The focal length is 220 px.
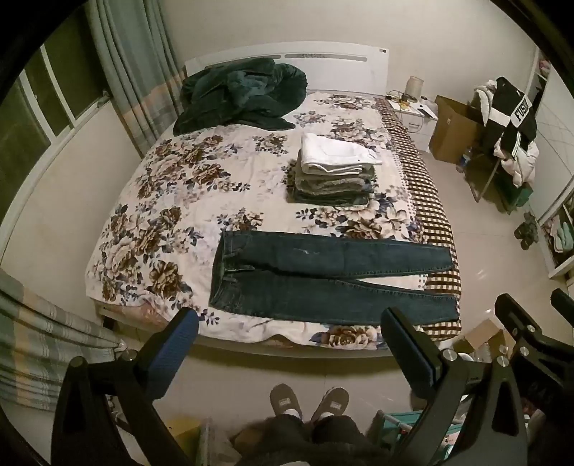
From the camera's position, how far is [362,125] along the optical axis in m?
1.257

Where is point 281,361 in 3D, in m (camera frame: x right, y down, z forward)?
(-0.048, 0.617, 1.030)

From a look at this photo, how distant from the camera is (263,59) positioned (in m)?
1.265

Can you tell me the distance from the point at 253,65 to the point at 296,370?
6.760ft

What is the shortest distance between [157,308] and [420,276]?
1017 millimetres

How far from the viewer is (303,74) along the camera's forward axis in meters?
1.487

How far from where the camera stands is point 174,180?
3.413 feet

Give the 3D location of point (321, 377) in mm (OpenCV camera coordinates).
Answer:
(159, 696, 985)

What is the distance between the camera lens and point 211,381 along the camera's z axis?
3.159ft

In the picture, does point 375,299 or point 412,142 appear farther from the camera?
point 412,142

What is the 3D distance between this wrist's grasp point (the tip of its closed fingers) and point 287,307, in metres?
0.610

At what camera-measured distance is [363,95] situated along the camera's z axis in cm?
158.5

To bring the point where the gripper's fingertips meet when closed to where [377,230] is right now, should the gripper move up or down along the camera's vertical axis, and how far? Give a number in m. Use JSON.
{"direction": "up", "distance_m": 0.087}

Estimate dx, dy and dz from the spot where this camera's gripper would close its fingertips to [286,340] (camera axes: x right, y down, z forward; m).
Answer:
(-0.015, 0.283, 0.545)

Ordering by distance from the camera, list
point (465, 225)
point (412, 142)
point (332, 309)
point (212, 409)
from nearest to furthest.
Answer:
point (332, 309) < point (212, 409) < point (412, 142) < point (465, 225)

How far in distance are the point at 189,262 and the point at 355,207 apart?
710 mm

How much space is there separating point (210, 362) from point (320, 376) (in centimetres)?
59.5

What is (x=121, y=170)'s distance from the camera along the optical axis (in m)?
1.228

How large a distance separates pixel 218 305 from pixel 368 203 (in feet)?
2.369

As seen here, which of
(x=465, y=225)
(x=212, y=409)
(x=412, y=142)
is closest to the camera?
(x=212, y=409)

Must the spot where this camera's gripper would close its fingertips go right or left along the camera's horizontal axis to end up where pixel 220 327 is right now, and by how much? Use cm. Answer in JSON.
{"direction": "left", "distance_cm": 24.2}

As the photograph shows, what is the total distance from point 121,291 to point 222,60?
2023mm

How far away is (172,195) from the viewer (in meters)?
0.984

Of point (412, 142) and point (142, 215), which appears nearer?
point (142, 215)

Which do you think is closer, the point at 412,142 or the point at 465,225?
the point at 412,142

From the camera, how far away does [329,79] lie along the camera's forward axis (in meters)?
1.538

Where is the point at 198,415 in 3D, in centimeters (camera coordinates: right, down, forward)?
(-51.0, 94.9, 84.9)
